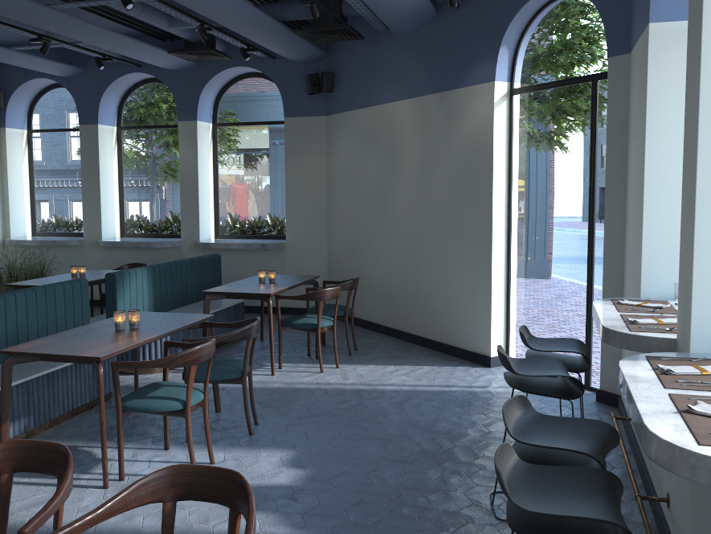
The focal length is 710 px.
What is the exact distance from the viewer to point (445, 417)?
17.4 feet

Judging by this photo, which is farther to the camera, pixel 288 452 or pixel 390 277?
pixel 390 277

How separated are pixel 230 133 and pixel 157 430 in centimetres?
613

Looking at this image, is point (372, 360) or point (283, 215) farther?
point (283, 215)

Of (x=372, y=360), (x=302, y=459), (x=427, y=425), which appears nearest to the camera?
(x=302, y=459)

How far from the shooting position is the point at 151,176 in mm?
10708

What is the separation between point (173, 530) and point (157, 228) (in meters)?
8.92

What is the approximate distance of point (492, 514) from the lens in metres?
3.73

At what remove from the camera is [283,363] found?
7.03 m

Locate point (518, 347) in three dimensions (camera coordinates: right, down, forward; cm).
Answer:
(155, 76, 679)

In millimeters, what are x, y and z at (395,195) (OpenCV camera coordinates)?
(455, -807, 8080)

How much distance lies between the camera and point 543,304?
6475 mm

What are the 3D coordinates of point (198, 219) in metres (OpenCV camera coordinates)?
(-2.21, -0.66, 10.03)

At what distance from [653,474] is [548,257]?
2.80 m

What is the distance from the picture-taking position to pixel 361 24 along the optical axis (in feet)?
27.9

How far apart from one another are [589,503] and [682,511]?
1.20 meters

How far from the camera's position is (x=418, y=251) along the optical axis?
774 centimetres

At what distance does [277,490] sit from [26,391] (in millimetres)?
1970

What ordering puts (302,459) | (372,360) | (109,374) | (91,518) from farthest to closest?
(372,360)
(109,374)
(302,459)
(91,518)

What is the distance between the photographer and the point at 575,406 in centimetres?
558

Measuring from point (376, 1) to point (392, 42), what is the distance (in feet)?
5.12

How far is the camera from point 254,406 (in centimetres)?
515

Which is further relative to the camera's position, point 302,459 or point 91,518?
point 302,459
